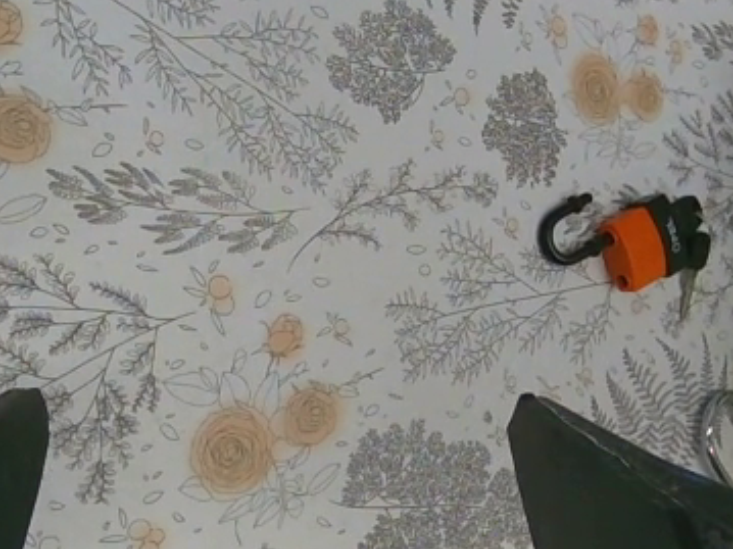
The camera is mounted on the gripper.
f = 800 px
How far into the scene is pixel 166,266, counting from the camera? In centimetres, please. Its depth is about 32.9cm.
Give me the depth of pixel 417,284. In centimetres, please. Around 40.0cm.
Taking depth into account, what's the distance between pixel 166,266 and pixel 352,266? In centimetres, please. I get 9.1cm.
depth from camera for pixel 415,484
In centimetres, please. That's 39.7cm.
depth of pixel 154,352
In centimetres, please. The camera is 32.5cm from pixel 154,352.
